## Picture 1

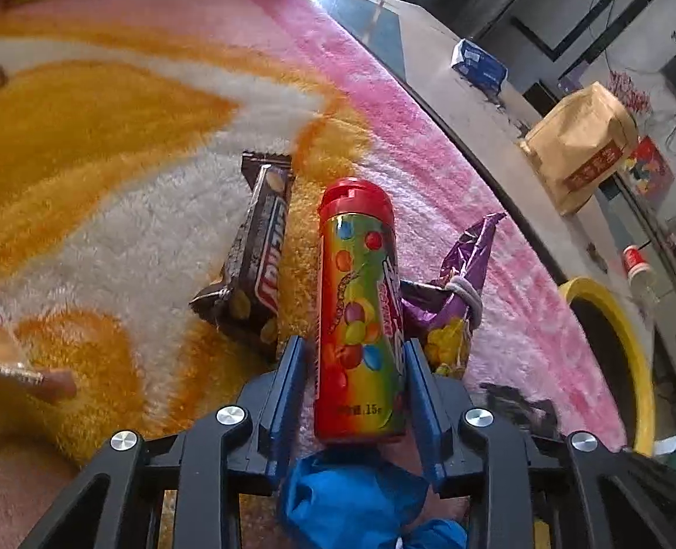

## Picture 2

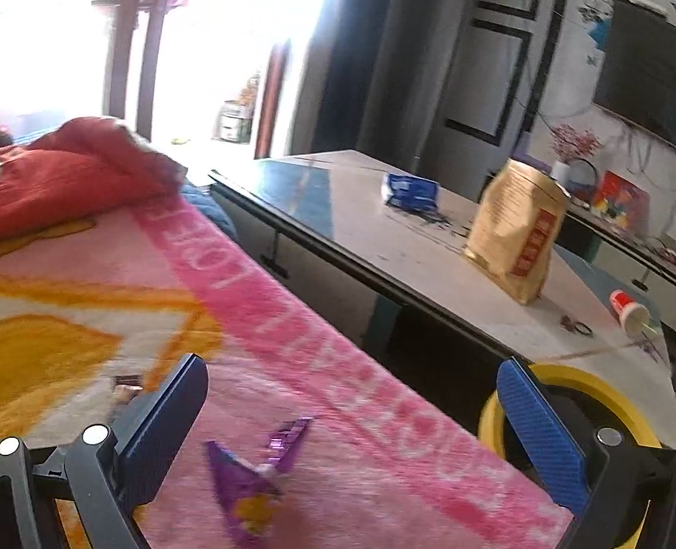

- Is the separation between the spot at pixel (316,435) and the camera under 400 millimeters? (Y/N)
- Y
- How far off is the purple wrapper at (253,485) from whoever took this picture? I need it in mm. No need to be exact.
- approximately 151 millimeters
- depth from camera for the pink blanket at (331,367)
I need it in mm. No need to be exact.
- approximately 266 millimeters
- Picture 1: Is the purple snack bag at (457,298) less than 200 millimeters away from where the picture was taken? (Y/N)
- Y
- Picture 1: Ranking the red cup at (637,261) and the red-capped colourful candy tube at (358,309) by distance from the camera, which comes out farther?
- the red cup
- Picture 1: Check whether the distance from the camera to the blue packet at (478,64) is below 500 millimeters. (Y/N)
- N
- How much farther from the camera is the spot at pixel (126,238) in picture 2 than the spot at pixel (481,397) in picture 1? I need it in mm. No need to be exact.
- 199 millimeters
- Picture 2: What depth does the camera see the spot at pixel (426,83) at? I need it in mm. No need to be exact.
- approximately 1867 millimeters
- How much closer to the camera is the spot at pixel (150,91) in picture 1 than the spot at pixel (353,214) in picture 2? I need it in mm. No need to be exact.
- 721 millimeters
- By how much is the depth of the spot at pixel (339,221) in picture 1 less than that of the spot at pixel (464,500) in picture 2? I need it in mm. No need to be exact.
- 60 millimeters
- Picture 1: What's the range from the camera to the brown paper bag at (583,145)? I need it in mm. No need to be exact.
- approximately 542 millimeters
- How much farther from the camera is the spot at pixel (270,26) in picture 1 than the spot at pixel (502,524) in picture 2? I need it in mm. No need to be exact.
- 53 millimeters
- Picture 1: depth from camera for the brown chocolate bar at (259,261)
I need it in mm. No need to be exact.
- approximately 113 millimeters
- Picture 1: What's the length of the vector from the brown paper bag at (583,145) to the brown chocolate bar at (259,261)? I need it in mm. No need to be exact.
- approximately 700 millimeters
